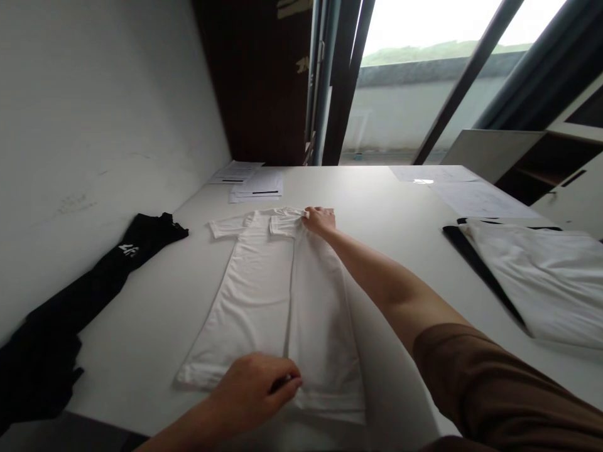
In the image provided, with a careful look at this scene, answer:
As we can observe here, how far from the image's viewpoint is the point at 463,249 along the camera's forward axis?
22.80 inches

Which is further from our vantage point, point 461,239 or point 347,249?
point 461,239

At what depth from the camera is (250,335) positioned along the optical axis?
358 mm

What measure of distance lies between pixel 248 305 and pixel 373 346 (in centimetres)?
24.0

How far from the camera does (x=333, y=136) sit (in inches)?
73.44

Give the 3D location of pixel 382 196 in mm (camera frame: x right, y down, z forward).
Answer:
(301, -150, 810)

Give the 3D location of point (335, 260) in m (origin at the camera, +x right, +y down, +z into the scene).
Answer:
(0.082, 0.115, 0.515)

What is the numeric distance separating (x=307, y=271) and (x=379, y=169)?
2.793ft

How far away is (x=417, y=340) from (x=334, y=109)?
2040mm

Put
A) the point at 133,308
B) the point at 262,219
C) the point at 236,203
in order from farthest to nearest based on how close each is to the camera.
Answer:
1. the point at 236,203
2. the point at 262,219
3. the point at 133,308

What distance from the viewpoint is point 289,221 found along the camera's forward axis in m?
0.641

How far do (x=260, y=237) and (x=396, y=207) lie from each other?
1.667 feet

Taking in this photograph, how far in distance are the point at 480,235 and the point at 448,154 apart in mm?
1610

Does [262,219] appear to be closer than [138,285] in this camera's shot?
No

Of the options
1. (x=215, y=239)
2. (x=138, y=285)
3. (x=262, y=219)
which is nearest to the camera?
(x=138, y=285)

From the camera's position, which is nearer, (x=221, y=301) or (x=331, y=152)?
(x=221, y=301)

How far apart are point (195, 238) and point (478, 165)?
6.969 feet

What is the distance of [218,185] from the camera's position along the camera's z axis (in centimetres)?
86.6

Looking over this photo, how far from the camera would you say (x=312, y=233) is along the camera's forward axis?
589mm

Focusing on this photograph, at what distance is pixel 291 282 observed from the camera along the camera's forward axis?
1.483ft

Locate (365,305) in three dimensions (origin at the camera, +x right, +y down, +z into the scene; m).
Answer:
(0.124, 0.212, 0.423)

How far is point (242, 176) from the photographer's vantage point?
0.942 metres

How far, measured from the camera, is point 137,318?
35.9 cm
